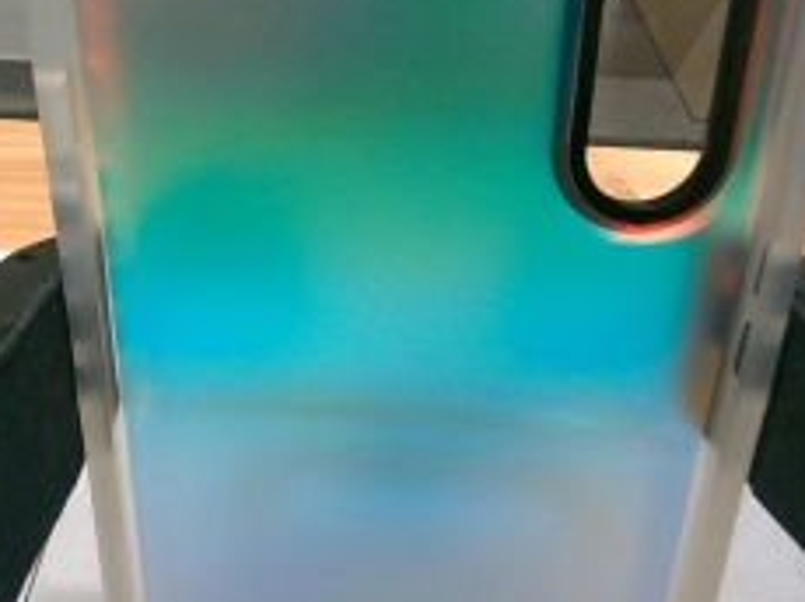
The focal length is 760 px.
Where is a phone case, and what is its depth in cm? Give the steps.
Location: (414, 281)
Opposite edges: (61, 248), (799, 248)
Size in the image = 799 - 61 = 738 px
Actual size ≈ 7.3 cm
Distance = focal length · actual size / size in the image = 760 · 7.3 / 738 = 7.5 cm
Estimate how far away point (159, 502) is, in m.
0.088
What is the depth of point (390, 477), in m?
0.088
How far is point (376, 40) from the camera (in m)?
0.068
